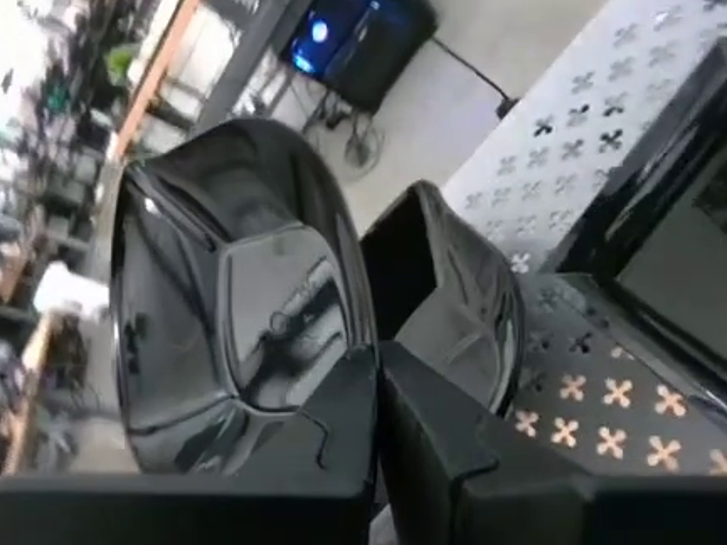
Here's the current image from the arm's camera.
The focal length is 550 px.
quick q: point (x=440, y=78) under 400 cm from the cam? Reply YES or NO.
YES.
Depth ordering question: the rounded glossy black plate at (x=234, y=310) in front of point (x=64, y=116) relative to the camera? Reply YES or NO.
YES.
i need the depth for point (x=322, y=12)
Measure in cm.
206.2 cm.
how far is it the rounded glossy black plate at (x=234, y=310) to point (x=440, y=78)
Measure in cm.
204.9 cm.
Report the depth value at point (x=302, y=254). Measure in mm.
129 mm.
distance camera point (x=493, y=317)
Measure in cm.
14.1 cm.
